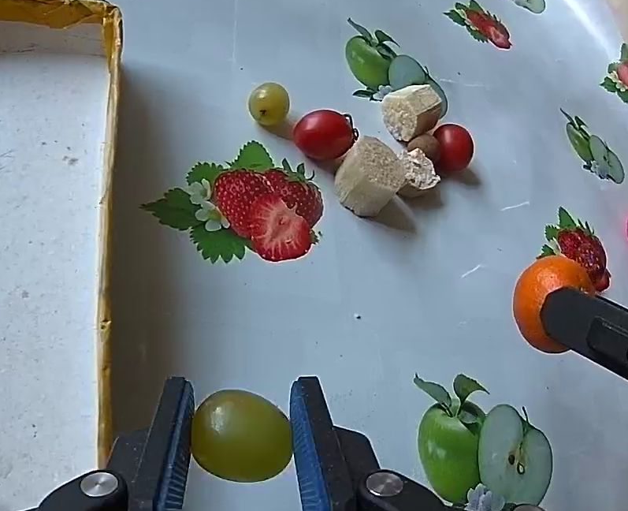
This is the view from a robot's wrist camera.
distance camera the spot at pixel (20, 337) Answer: About 0.165 m.
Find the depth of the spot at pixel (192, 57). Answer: It's roughly 0.278 m from the lens.
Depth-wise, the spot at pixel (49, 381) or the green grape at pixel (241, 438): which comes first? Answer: The green grape at pixel (241, 438).
